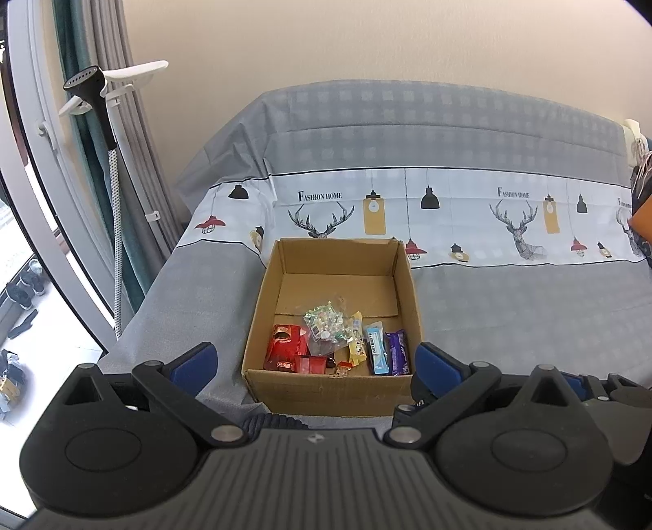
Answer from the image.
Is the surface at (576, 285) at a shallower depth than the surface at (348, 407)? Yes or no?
No
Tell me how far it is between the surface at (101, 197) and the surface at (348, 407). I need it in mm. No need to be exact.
Around 941 mm
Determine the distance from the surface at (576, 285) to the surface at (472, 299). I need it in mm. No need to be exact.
Around 369 mm
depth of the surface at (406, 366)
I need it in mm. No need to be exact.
Around 477 mm
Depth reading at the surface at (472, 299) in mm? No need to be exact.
Around 655 mm
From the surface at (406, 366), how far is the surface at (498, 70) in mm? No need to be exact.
Around 936 mm
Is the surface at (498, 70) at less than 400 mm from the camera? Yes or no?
No
